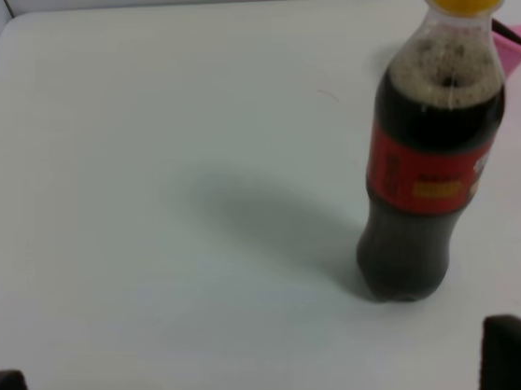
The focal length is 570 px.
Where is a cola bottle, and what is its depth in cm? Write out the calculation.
Pixel: (434, 151)
Endpoints: (371, 137), (488, 151)
Apparent size = sqrt((488 - 371)^2 + (151 - 137)^2) = 118 px
Physical size: about 5.7 cm
Depth = focal length * physical size / apparent size = 570 * 5.7 / 118 = 27.5 cm
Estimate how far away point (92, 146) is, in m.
0.508
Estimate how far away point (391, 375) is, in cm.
35.4
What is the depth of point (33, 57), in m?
0.605
